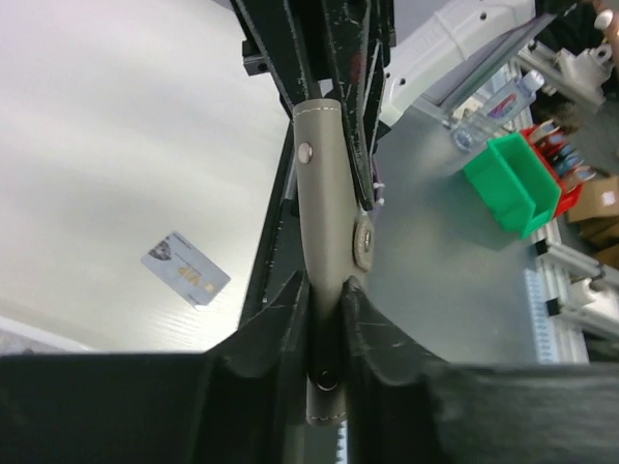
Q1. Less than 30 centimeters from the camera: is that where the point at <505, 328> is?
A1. No

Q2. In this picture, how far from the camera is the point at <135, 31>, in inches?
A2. 22.5

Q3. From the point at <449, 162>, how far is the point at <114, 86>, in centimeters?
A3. 57.7

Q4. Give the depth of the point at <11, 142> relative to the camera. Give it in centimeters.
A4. 42.9

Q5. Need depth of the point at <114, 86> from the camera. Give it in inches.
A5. 20.3

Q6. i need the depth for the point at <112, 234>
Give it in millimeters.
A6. 434

